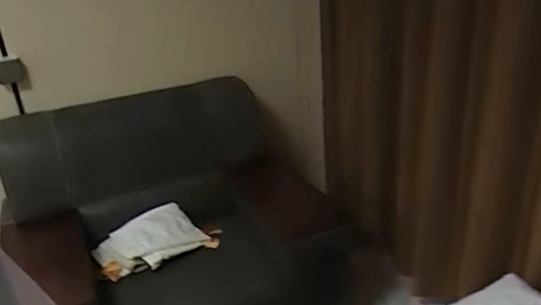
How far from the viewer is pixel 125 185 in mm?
1728

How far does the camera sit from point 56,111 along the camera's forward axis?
1710mm

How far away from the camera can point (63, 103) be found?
170.6cm

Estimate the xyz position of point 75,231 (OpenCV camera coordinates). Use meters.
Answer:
(-0.677, 0.273, 1.687)

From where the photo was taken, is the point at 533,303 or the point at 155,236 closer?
the point at 533,303

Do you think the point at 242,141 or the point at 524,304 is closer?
the point at 524,304

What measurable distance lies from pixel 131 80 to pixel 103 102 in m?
0.136

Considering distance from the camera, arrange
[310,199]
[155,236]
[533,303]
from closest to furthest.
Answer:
1. [533,303]
2. [155,236]
3. [310,199]

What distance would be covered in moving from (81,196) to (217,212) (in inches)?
18.81

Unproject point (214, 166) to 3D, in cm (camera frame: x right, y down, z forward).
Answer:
(-20.2, 5.1, 174.4)

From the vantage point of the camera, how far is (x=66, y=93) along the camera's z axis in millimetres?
1712

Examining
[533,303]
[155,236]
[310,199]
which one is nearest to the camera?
[533,303]

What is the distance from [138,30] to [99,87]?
0.869 feet

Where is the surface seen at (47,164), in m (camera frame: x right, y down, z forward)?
(-0.782, 0.042, 1.705)

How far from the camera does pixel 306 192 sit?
5.718ft

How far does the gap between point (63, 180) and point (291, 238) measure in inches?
32.66

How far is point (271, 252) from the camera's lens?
1726mm

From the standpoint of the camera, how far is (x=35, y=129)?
5.571 ft

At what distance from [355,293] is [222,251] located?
50.5cm

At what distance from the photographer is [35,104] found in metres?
1.695

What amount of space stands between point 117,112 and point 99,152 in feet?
0.510

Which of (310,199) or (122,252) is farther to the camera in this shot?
(310,199)

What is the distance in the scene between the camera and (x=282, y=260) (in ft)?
5.642
